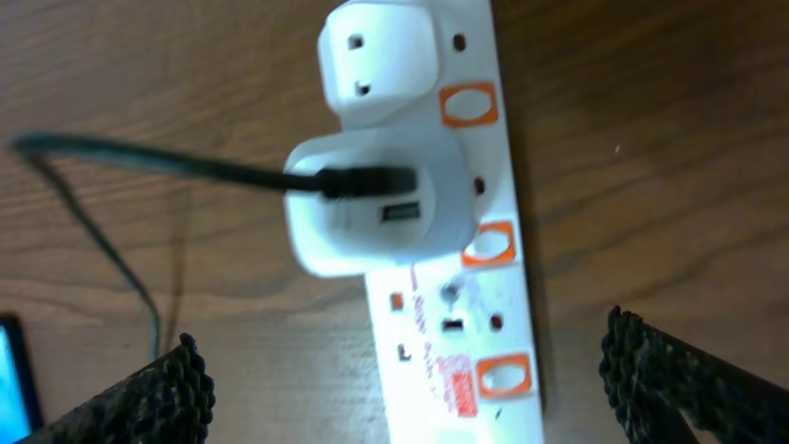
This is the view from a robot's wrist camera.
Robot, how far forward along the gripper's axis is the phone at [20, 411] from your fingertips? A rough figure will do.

About 13 cm, forward only.

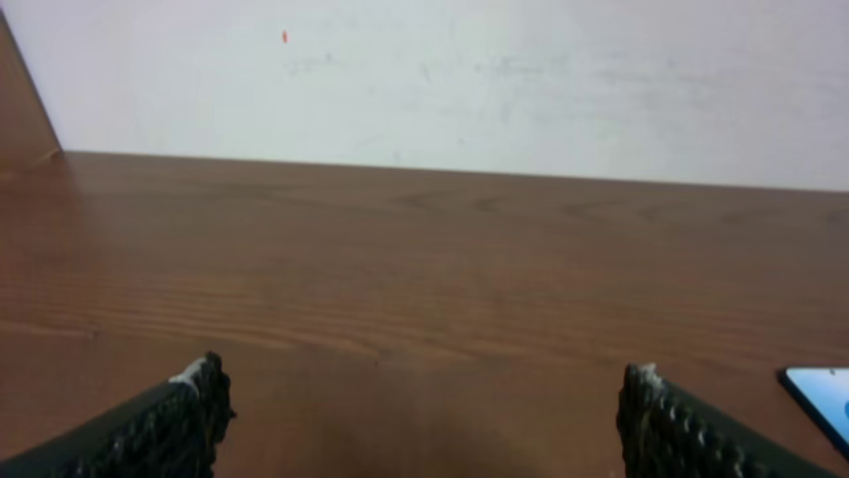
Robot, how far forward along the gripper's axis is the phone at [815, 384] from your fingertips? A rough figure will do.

About 15 cm, forward only.

